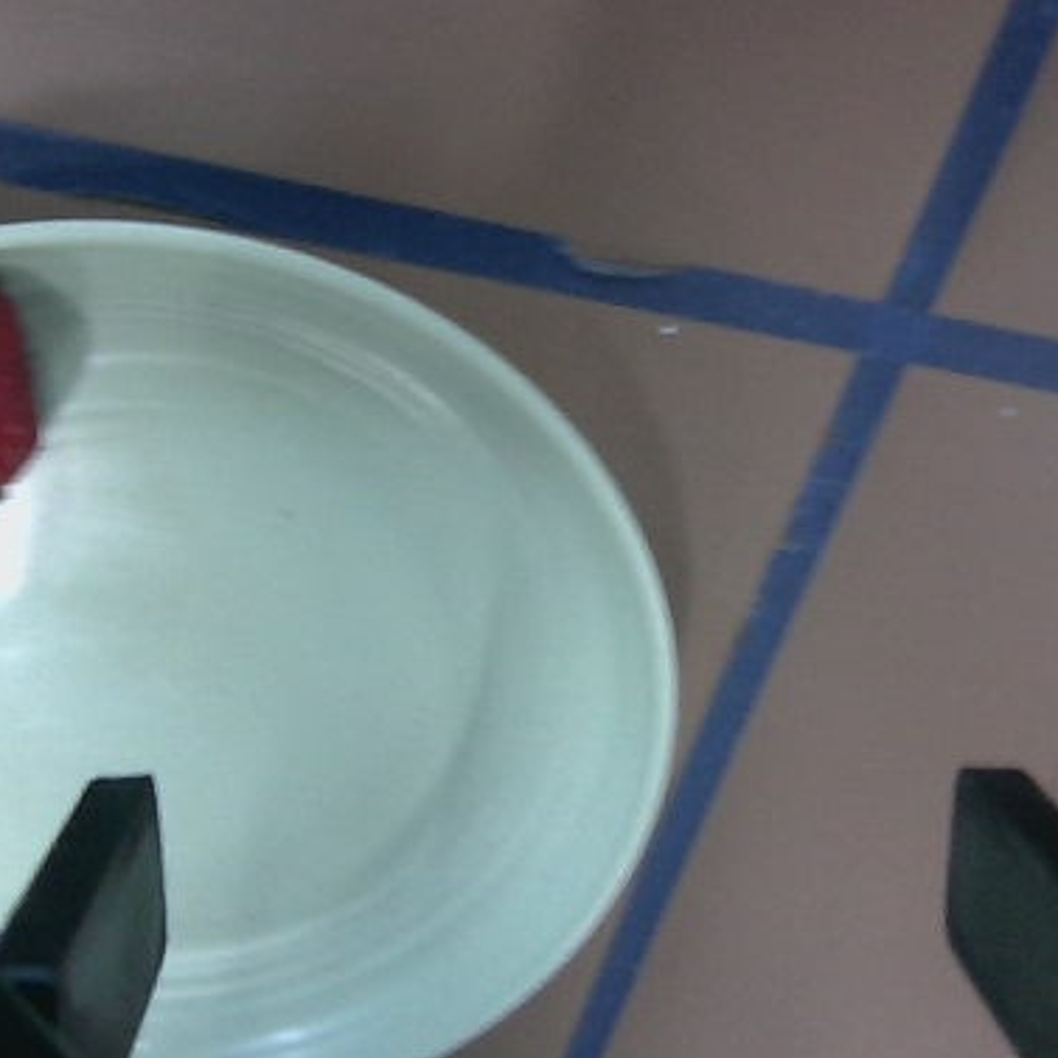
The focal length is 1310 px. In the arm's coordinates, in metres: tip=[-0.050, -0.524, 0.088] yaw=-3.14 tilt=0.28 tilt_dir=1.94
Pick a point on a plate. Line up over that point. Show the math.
Plate: pixel (307, 568)
Going straight down, the gripper lands at: (485, 499)
Error right in the picture ~ -0.032 m
Error up in the picture ~ -0.015 m
Picture right, in the arm's axes = (cos(yaw), sin(yaw)) = (cos(-3.14), sin(-3.14)) = (-1.000, -0.002)
Picture up, in the arm's axes = (-sin(yaw), cos(yaw)) = (0.002, -1.000)
Move = error right * picture right + error up * picture up = -0.032 * (-1.000, -0.002) + (-0.015) * (0.002, -1.000) = (0.032, 0.015) m
New position = tip + move = (-0.050, -0.524) + (0.032, 0.015) = (-0.018, -0.509) m
Distance to move = sqrt(0.032**2 + 0.015**2) = 0.035 m
Lined up to begin with (within 0.02 m)? 0.035 >= 0.02, so no
